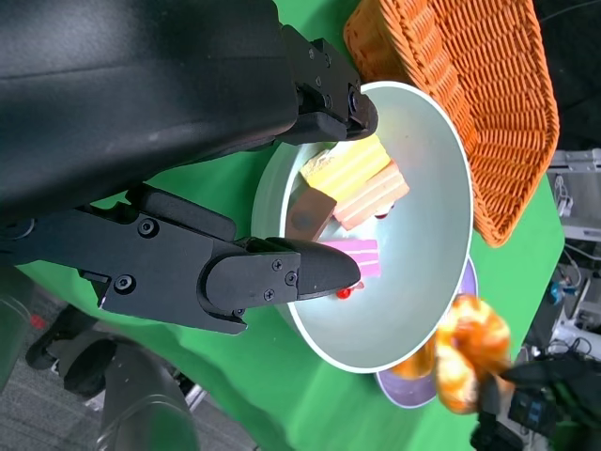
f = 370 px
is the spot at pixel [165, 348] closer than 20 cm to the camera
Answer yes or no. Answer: No.
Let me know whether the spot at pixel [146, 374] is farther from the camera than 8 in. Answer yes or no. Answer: Yes.
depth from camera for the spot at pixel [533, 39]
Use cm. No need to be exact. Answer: 37
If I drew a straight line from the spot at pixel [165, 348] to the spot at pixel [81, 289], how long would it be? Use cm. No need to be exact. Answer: 8
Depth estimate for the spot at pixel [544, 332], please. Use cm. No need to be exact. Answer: 135
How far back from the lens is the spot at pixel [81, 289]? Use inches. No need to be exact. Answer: 9
